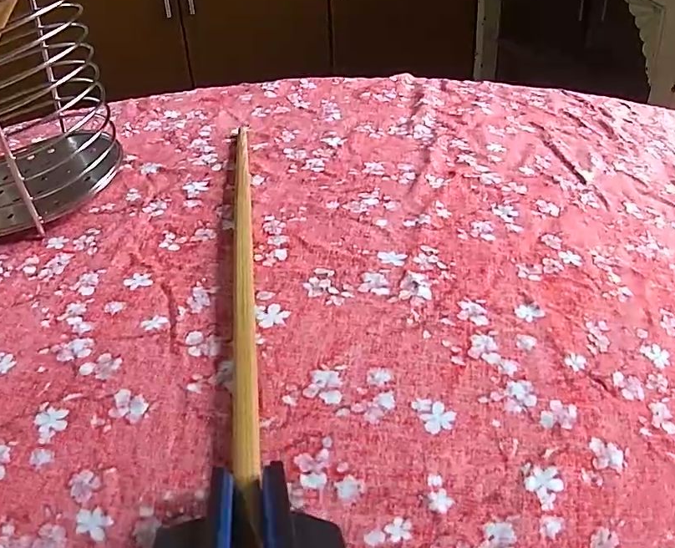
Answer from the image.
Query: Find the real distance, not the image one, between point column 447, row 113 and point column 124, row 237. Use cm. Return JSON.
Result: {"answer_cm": 20.6}
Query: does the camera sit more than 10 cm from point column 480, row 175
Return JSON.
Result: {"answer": true}
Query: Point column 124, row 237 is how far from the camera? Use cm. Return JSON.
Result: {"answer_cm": 20.2}
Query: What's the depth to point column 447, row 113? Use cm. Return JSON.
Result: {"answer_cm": 30.5}
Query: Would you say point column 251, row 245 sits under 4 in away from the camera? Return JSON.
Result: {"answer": false}
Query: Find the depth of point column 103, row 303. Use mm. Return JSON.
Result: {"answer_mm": 172}
